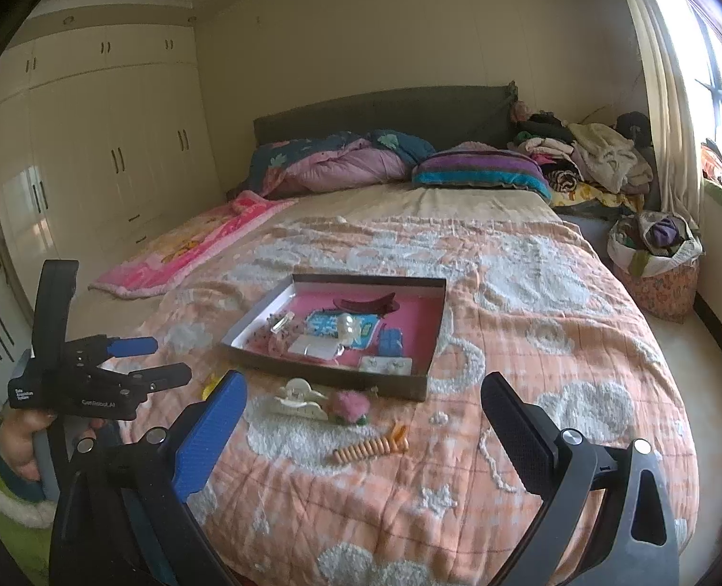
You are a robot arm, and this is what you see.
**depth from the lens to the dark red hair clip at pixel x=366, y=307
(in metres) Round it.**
0.48 m or so.

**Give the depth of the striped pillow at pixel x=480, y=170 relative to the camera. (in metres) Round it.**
The depth is 1.12 m.

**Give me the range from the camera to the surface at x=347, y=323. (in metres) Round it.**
0.41 m, roughly.

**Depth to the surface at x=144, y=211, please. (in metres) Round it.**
About 1.96 m.

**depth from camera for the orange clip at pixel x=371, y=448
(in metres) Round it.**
0.27 m from the camera.

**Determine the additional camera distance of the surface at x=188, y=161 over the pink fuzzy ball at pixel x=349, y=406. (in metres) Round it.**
About 2.03 m further away.

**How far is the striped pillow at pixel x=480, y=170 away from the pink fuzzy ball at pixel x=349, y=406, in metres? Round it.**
I get 1.18 m.

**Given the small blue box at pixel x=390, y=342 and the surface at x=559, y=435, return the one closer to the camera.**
Looks like the surface at x=559, y=435.

